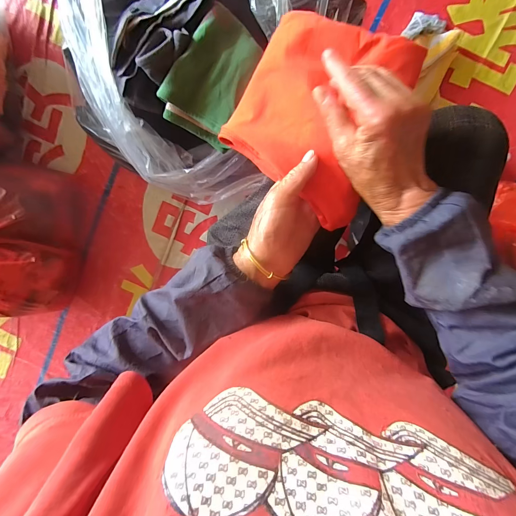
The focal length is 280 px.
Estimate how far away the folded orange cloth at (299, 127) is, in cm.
28.9
